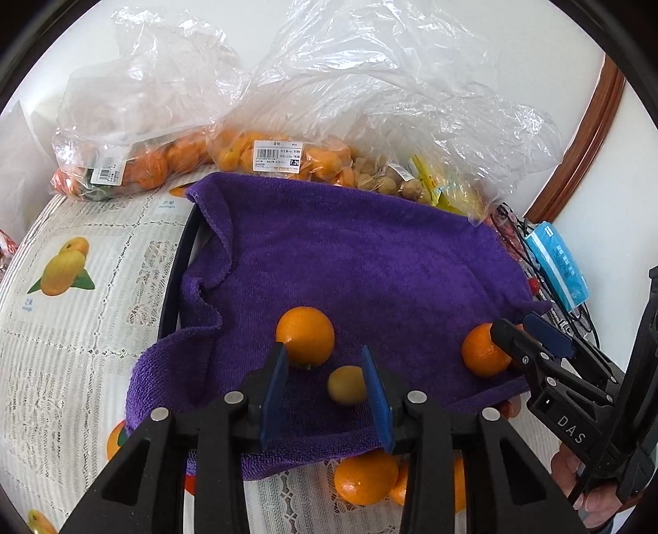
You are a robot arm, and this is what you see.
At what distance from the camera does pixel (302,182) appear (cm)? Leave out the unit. 21.1
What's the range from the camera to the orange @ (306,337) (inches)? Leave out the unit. 5.0
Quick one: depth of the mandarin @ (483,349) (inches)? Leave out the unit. 6.1
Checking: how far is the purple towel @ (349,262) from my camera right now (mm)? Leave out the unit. 209
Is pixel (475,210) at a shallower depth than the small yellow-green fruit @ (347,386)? No
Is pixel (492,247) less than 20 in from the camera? Yes
